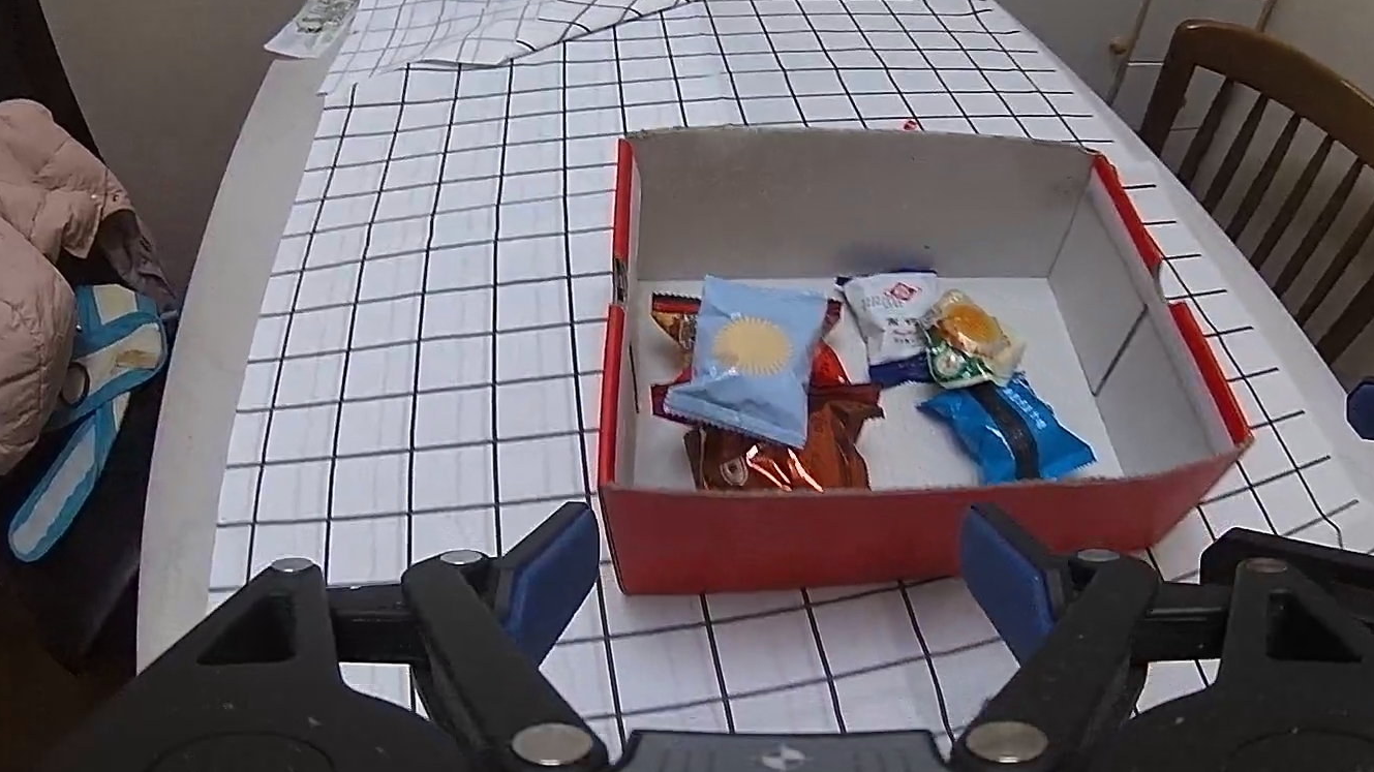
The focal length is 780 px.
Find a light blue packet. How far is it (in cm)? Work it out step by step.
Pixel: (757, 335)
Endpoints: (693, 352), (810, 370)
Apparent span = √((810 - 693)² + (370 - 352)²) = 118 px
Real span ≈ 5.3 cm
Distance from the camera = focal length × real span / apparent span = 780 × 5.3 / 118 = 35.0 cm
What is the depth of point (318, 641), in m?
0.070
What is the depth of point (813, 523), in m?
0.292
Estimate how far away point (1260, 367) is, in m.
0.481
